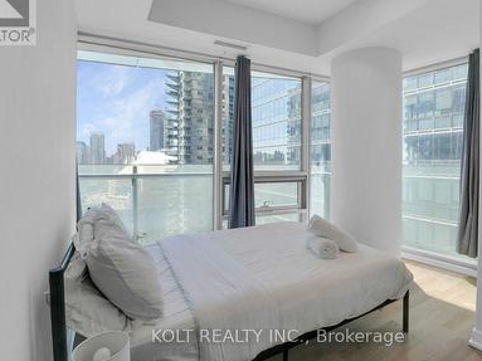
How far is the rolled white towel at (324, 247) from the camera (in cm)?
226.6
